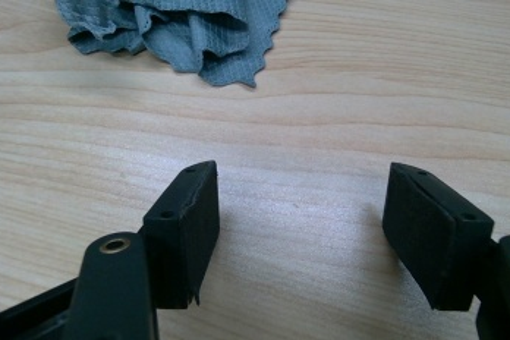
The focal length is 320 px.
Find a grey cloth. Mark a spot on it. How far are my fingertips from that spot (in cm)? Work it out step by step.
Where the fingertips would meet: pixel (301, 194), depth ≈ 11.2 cm
Grey cloth: pixel (179, 30), depth ≈ 14.6 cm
Forward = object depth − fingertip depth = 14.6 − 11.2 = 3.4 cm
Right of the fingertips ≈ -5.3 cm
Down from the fingertips ≈ -7.4 cm
Straight-line distance = √(forward² + right² + down²) = √(3.4² + (-5.3)² + (-7.4)²) = 9.7 cm
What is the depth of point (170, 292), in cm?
6.8
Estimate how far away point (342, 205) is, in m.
0.11
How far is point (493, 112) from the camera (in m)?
0.13
